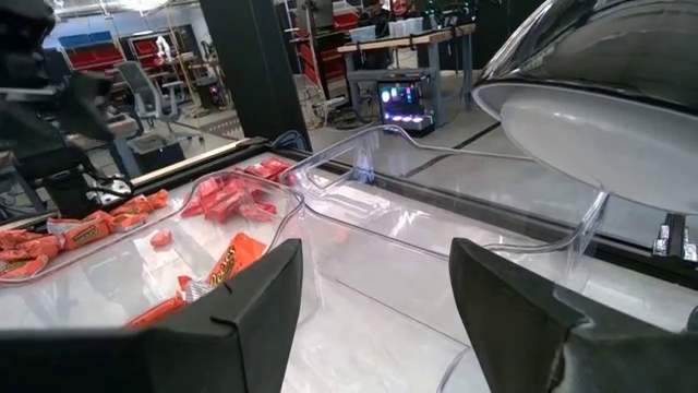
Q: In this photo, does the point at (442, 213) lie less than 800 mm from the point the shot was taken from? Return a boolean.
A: True
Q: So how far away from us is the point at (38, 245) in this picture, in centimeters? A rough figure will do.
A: It's about 49 cm away.
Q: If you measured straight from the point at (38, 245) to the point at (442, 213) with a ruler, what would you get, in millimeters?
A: approx 555 mm
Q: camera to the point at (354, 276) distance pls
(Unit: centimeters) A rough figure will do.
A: Estimated at 35 cm.
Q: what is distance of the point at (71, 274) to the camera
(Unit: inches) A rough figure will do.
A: Estimated at 18 in.
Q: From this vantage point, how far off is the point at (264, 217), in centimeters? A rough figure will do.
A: That's 50 cm.
